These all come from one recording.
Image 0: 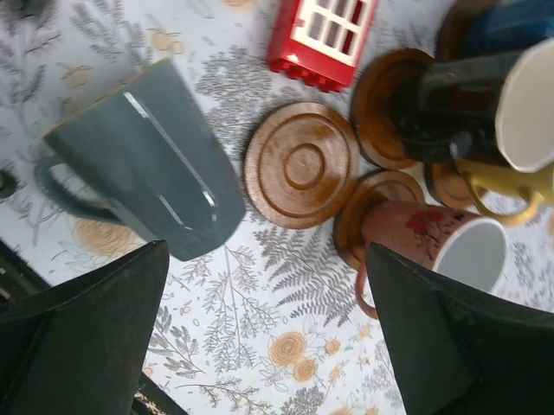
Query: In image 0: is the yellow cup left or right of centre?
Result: Right
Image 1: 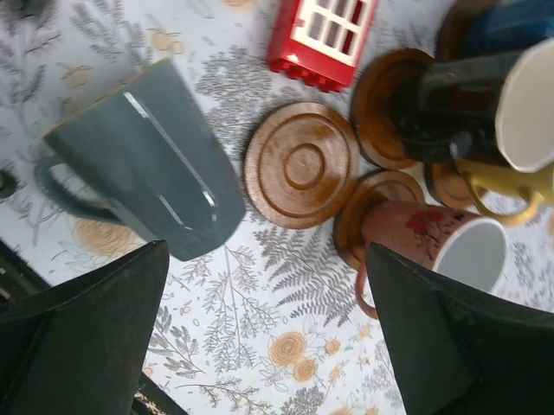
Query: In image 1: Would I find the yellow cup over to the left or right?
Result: Right
